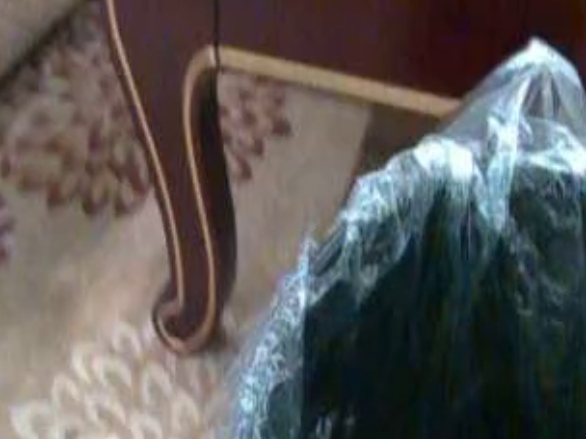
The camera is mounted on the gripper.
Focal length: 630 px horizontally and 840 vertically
the spot at pixel column 41, row 126 range from camera:
44.7 in.
farther item, the spot at pixel column 344, row 168 vs the spot at pixel column 35, row 210:
The spot at pixel column 344, row 168.
the spot at pixel column 27, row 139 behind the spot at pixel column 78, row 239 (depth):
6.1 in.
the spot at pixel column 24, row 158 observed depth:
42.1 in.
the spot at pixel column 78, row 239 distance from the spot at pixel column 27, row 139:
9.9 in.
the spot at pixel column 243, row 156 camera range:
45.1 in.
